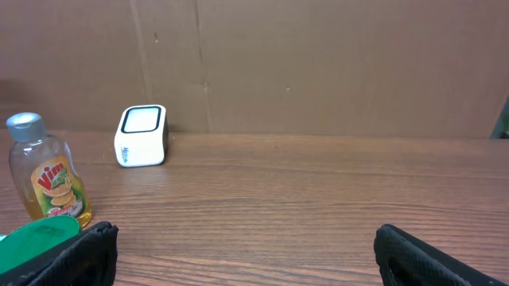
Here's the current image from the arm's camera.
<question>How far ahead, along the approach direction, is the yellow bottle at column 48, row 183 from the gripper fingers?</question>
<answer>The yellow bottle at column 48, row 183: 18.4 cm.</answer>
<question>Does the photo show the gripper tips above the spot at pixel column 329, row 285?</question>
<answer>Yes.</answer>
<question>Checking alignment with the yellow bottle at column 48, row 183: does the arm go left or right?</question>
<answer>Left, I think.</answer>
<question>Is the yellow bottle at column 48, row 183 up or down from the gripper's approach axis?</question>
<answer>The gripper should go down.</answer>
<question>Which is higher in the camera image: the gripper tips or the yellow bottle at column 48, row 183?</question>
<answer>The yellow bottle at column 48, row 183 is higher in the camera image.</answer>
